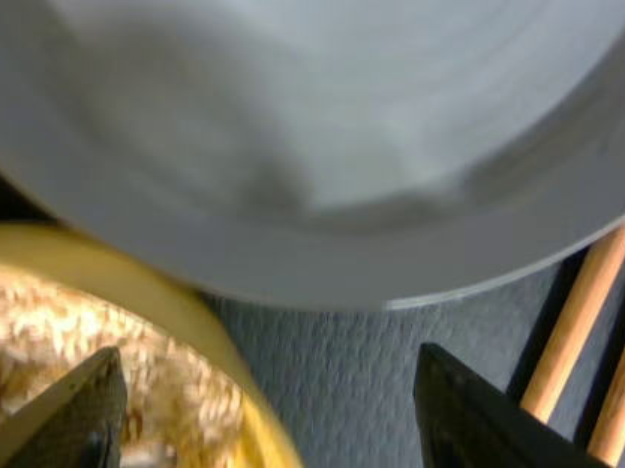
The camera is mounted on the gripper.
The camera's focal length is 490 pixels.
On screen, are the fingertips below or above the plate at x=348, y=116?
below
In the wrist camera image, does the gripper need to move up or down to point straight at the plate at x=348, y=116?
up
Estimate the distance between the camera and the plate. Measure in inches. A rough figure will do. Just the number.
4
